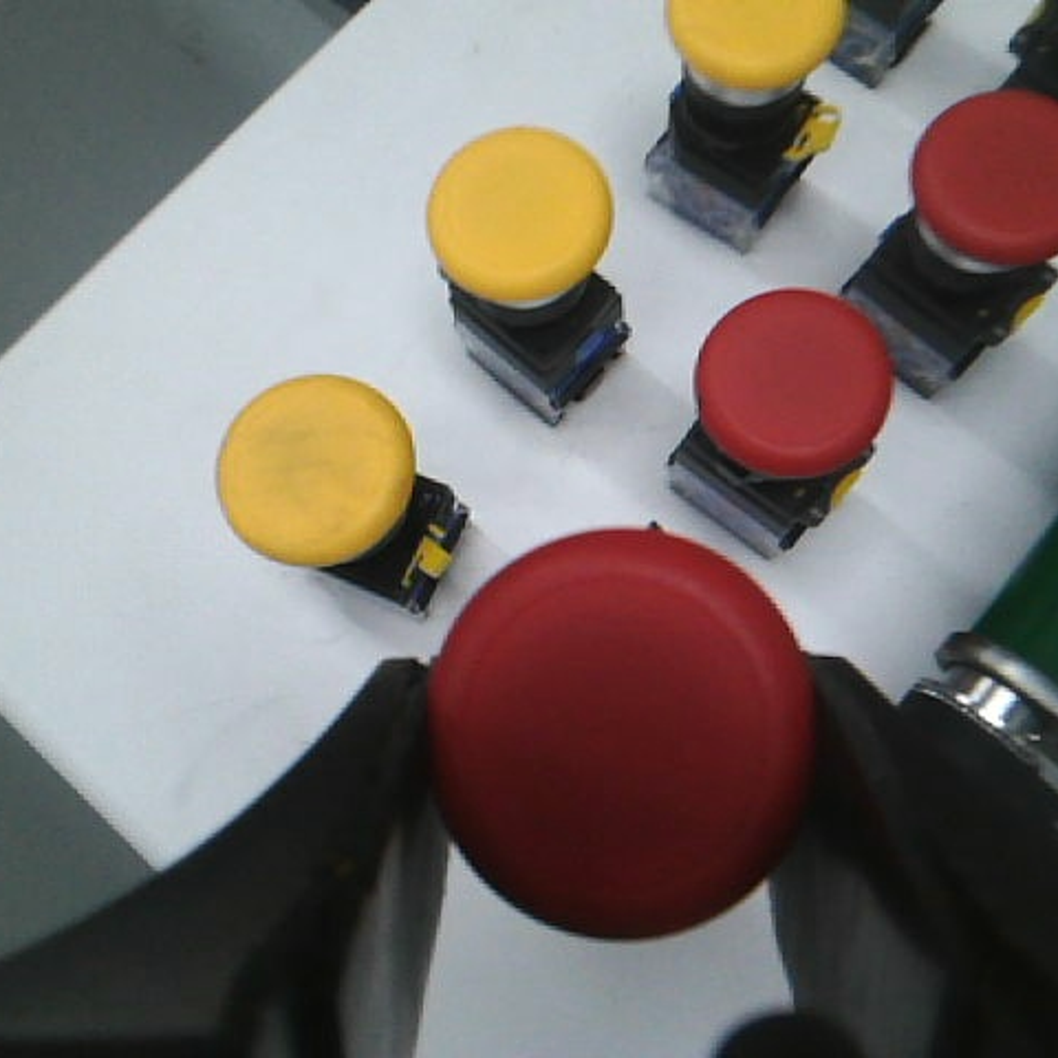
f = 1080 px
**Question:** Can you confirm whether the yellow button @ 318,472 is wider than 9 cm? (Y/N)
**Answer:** N

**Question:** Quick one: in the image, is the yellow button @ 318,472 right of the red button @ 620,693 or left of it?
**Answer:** left

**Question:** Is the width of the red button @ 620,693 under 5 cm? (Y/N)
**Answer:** Y

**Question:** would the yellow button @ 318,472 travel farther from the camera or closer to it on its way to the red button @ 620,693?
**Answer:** closer

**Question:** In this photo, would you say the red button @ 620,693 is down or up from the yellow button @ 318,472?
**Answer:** down

